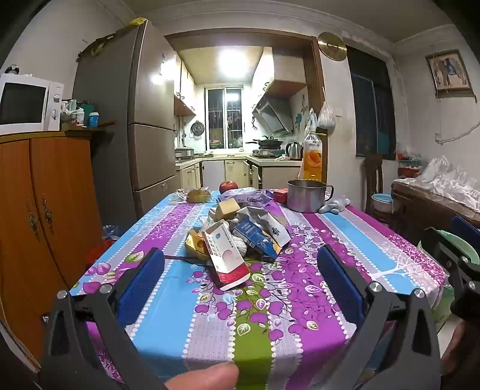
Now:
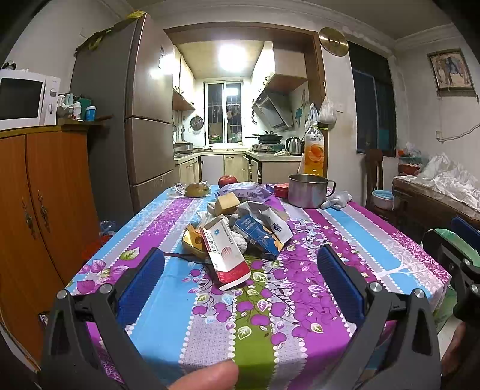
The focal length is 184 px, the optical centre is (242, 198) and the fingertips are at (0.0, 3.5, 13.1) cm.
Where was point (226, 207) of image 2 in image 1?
[227, 212]
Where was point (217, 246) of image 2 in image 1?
[218, 249]
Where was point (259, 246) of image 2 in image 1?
[258, 249]
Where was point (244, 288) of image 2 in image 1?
[244, 288]
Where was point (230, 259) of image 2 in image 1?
[231, 262]
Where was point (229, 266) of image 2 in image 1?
[229, 268]
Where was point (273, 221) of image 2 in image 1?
[272, 226]
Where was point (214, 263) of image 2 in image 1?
[215, 265]
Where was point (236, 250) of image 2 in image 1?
[236, 253]
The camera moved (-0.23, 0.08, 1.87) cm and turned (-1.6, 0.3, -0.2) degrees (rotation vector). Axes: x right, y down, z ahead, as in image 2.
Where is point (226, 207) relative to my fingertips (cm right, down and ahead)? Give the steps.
Match in image 1: (227, 212)
Lens distortion: small
Without the rotation = (227, 212) rotated by (1.6, -0.3, 0.2) degrees = (226, 207)
Shift in x = 226 − 226 = 0 px, too small to triangulate
Depth by eye ≈ 37.3 cm
Right of the camera ≈ -3.1 cm
Down from the camera ≈ 1.9 cm
Offset = (right, down, depth) − fingertips = (-3.1, 1.9, 37.3) − (0.0, 3.5, 13.1) = (-3.1, -1.6, 24.2) cm
Between the fingers? no
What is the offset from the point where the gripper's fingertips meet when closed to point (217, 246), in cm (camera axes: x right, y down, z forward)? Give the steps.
Match in image 1: (218, 249)
Lens distortion: small
Without the rotation = (218, 249) rotated by (1.6, -0.3, 0.2) degrees = (217, 243)
Shift in y = 243 − 246 = -3 px, too small to triangulate
Depth by eye ≈ 31.2 cm
Right of the camera ≈ -4.4 cm
Down from the camera ≈ 8.4 cm
Offset = (right, down, depth) − fingertips = (-4.4, 8.4, 31.2) − (0.0, 3.5, 13.1) = (-4.4, 4.9, 18.1) cm
Between the fingers? no
